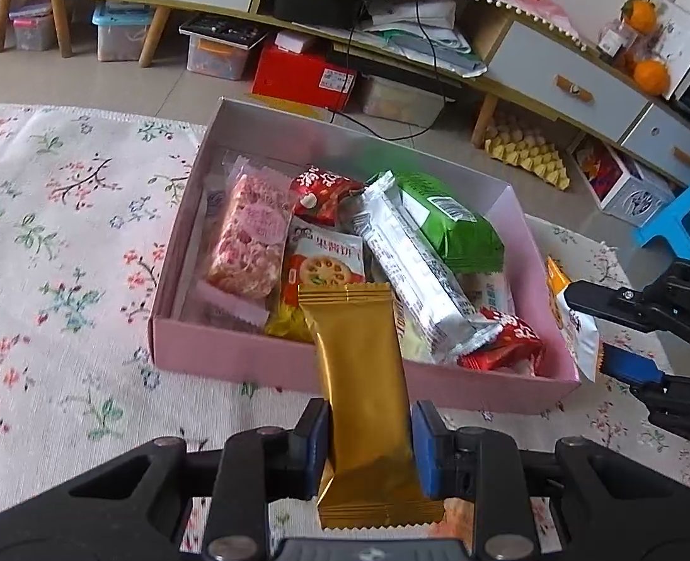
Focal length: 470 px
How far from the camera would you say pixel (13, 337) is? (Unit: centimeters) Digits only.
19.9
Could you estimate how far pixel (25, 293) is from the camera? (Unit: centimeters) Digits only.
21.7
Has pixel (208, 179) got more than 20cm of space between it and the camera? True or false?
True
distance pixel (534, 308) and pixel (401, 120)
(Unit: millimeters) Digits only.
894
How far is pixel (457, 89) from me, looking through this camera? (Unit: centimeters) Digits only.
102.6
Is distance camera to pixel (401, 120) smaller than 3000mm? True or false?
True
